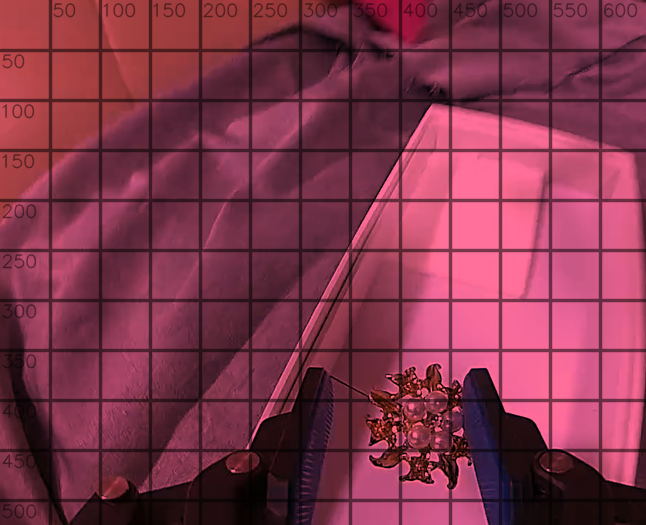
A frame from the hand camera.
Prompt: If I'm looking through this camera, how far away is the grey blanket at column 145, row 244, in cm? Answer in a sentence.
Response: The grey blanket at column 145, row 244 lies at roughly 26.3 centimeters from the camera.

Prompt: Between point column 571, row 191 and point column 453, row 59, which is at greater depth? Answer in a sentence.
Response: As for point column 571, row 191 and point column 453, row 59, the farther away is point column 453, row 59.

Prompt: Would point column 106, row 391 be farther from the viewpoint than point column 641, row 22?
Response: Nope

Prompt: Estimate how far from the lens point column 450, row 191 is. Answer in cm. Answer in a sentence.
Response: From the viewpoint of this photo, point column 450, row 191 is 25.7 centimeters away.

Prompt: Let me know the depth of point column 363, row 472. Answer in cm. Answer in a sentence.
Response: Looking through the camera, point column 363, row 472 is about 16.4 centimeters away.

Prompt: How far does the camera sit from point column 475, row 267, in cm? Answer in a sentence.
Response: The depth of point column 475, row 267 is 22.4 centimeters.

